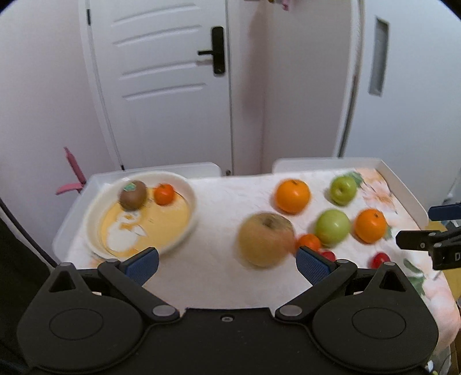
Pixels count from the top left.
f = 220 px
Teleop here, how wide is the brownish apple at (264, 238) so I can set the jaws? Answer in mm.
approx. 71 millimetres

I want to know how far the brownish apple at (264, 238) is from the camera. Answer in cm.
approx. 23.7 centimetres

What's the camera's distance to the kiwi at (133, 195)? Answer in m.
approx. 0.329 metres

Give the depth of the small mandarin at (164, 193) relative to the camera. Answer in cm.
approx. 34.4 centimetres

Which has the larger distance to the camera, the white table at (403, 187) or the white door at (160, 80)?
the white door

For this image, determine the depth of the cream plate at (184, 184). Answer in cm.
approx. 36.3 centimetres

